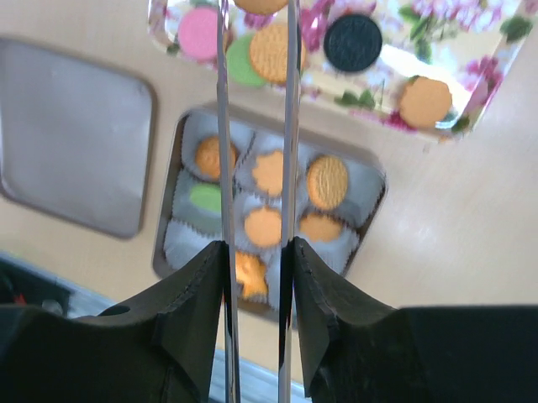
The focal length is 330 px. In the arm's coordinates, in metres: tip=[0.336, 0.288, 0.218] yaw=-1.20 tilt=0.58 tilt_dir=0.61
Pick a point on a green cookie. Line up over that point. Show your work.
Green cookie: at (241, 71)
Where the gripper would land: (294, 166)
Error right in the image ≈ -0.043 m
Error up in the image ≈ 0.084 m
Image right, in the arm's axes = (cos(yaw), sin(yaw)) = (cos(-1.20), sin(-1.20)) = (0.362, -0.932)
Image up, in the arm's axes = (-sin(yaw), cos(yaw)) = (0.932, 0.362)
Move = error right × image right + error up × image up = -0.043 × (0.362, -0.932) + 0.084 × (0.932, 0.362) = (0.063, 0.070) m
Target = tip + move = (0.336, 0.288) + (0.063, 0.070) = (0.399, 0.358) m
Distance to move = √(0.063² + 0.070²) = 0.094 m
Lined up already (within 0.02 m)? 0.094 ≥ 0.02, so no
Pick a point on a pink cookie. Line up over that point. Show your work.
Pink cookie: at (198, 25)
Where the gripper would land: (294, 166)
Error right in the image ≈ -0.082 m
Error up in the image ≈ 0.123 m
Image right, in the arm's axes = (cos(yaw), sin(yaw)) = (cos(-1.20), sin(-1.20)) = (0.362, -0.932)
Image up, in the arm's axes = (-sin(yaw), cos(yaw)) = (0.932, 0.362)
Move = error right × image right + error up × image up = -0.082 × (0.362, -0.932) + 0.123 × (0.932, 0.362) = (0.085, 0.121) m
Target = tip + move = (0.336, 0.288) + (0.085, 0.121) = (0.421, 0.409) m
Distance to move = √(0.085² + 0.121²) = 0.148 m
Lined up already (within 0.02 m)? 0.148 ≥ 0.02, so no
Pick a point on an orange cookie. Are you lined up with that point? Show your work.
Orange cookie: at (267, 50)
Where the gripper would land: (294, 166)
Error right in the image ≈ -0.020 m
Error up in the image ≈ 0.100 m
Image right, in the arm's axes = (cos(yaw), sin(yaw)) = (cos(-1.20), sin(-1.20)) = (0.362, -0.932)
Image up, in the arm's axes = (-sin(yaw), cos(yaw)) = (0.932, 0.362)
Move = error right × image right + error up × image up = -0.020 × (0.362, -0.932) + 0.100 × (0.932, 0.362) = (0.086, 0.055) m
Target = tip + move = (0.336, 0.288) + (0.086, 0.055) = (0.422, 0.343) m
Distance to move = √(0.086² + 0.055²) = 0.102 m
Lined up (within 0.02 m)? 0.102 ≥ 0.02, so no
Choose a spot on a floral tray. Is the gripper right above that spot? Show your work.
Floral tray: at (464, 44)
Where the gripper would land: (294, 166)
Error right in the image ≈ 0.135 m
Error up in the image ≈ 0.103 m
Image right, in the arm's axes = (cos(yaw), sin(yaw)) = (cos(-1.20), sin(-1.20)) = (0.362, -0.932)
Image up, in the arm's axes = (-sin(yaw), cos(yaw)) = (0.932, 0.362)
Move = error right × image right + error up × image up = 0.135 × (0.362, -0.932) + 0.103 × (0.932, 0.362) = (0.145, -0.089) m
Target = tip + move = (0.336, 0.288) + (0.145, -0.089) = (0.481, 0.199) m
Distance to move = √(0.145² + (-0.089)²) = 0.170 m
Lined up (within 0.02 m)? 0.170 ≥ 0.02, so no
